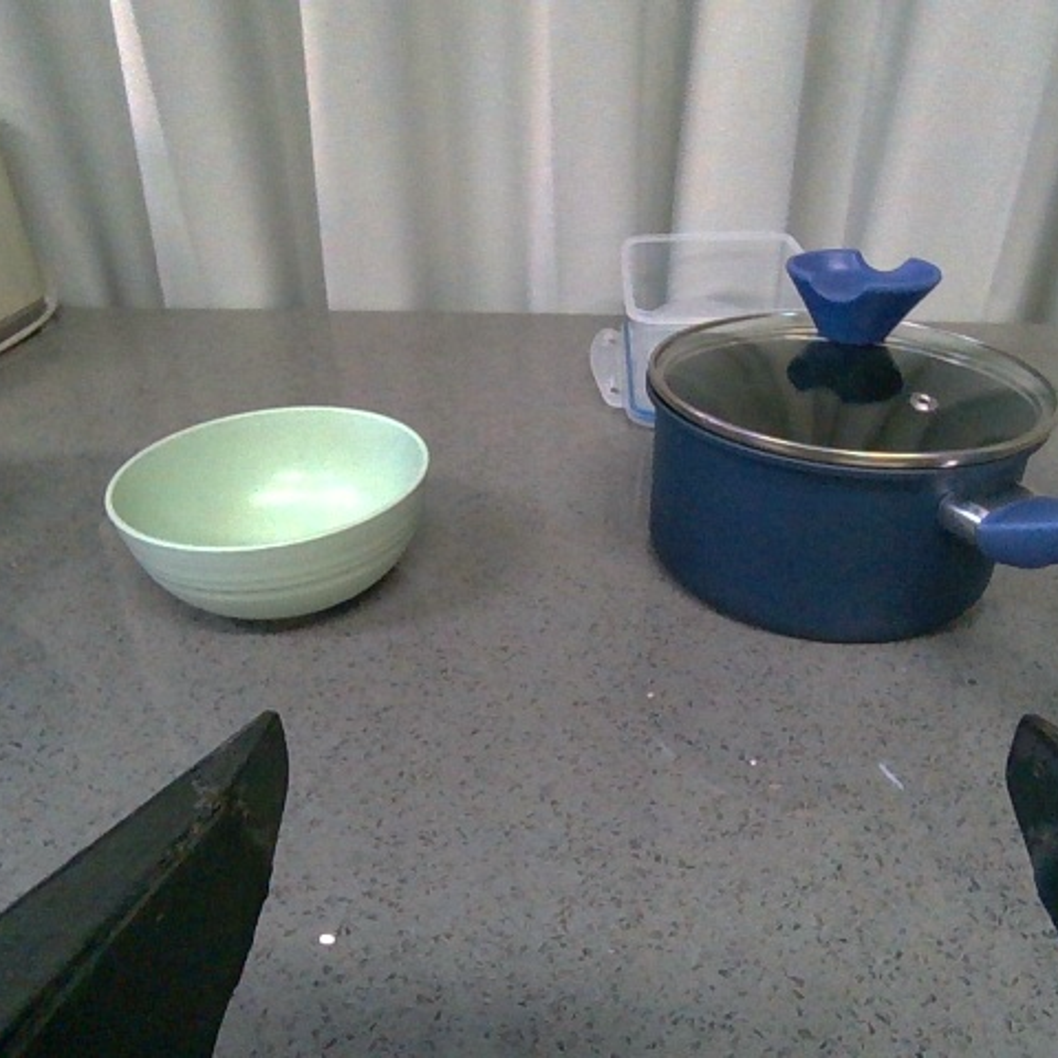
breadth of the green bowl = 122 mm
